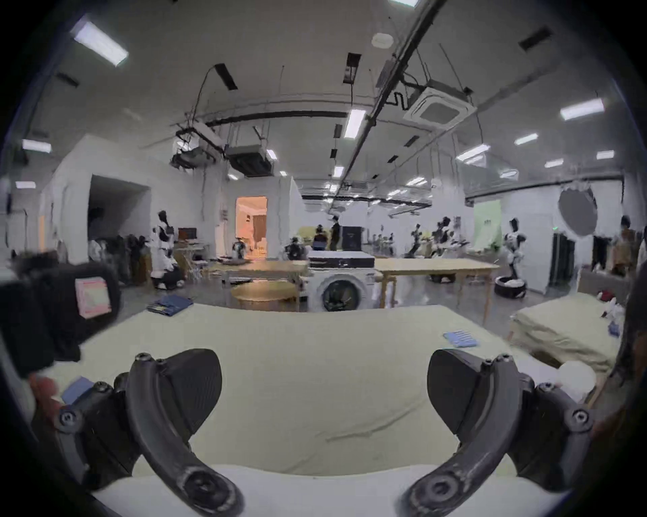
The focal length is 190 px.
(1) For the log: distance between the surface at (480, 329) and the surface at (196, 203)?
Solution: 697 centimeters
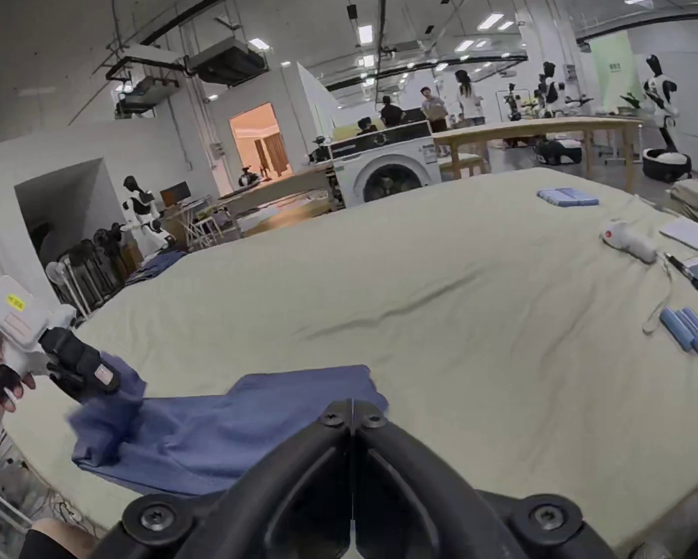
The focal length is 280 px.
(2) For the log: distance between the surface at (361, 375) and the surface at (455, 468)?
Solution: 14 centimeters
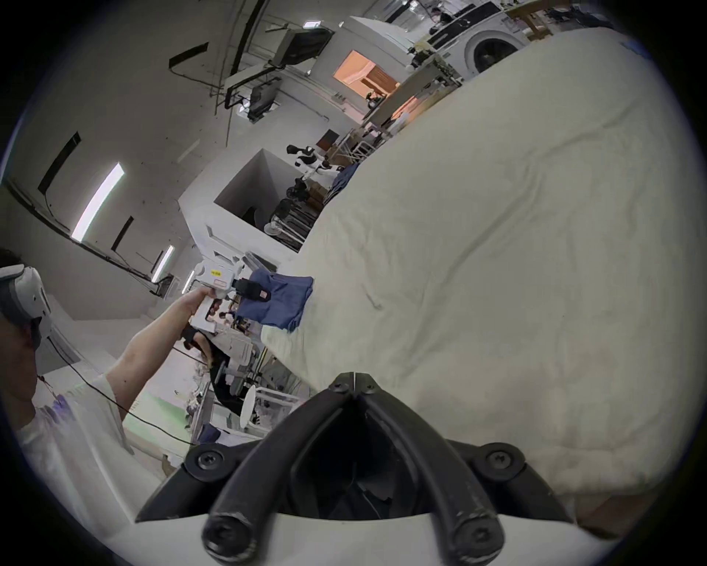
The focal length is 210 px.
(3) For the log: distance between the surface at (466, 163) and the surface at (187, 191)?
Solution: 513 centimeters
